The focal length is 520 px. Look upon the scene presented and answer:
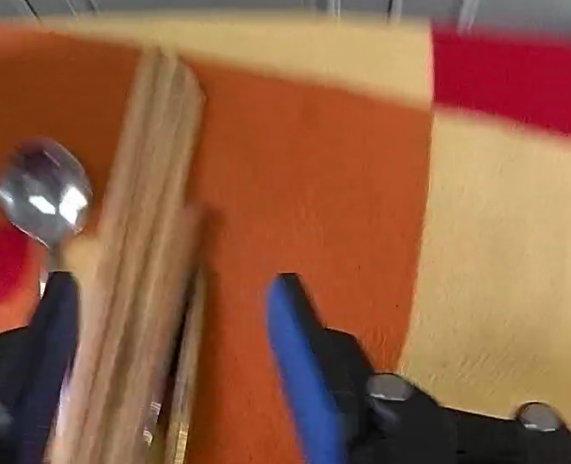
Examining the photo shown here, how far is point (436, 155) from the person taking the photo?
213mm

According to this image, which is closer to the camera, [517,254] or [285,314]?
[285,314]

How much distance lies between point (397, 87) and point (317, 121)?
0.131ft

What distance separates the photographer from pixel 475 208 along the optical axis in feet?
0.674

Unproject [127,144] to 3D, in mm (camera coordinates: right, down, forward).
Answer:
(-67, -37, 215)

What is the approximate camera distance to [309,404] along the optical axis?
0.091 m

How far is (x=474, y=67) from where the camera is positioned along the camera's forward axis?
0.223 metres

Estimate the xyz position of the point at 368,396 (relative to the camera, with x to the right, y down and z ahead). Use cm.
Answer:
(1.5, 2.8, 8.6)

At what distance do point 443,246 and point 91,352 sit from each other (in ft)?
0.469

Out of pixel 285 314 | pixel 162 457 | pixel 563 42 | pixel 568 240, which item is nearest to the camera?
pixel 285 314

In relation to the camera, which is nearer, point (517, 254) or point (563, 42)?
point (517, 254)

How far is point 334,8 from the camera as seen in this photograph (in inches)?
22.11

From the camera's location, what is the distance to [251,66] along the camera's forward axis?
0.228 meters

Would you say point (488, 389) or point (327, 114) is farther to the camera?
point (327, 114)

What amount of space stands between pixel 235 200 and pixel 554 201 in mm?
137

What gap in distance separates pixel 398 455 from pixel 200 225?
0.487ft

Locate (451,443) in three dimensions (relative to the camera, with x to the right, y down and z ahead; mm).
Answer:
(27, 33, 74)

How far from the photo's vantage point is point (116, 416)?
0.183 meters

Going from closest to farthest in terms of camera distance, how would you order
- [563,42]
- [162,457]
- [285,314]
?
[285,314], [162,457], [563,42]

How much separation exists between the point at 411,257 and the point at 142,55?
6.05 inches

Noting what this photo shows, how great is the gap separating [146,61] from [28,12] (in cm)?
47.3

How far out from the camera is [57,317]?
98 millimetres

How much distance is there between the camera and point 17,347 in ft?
0.282
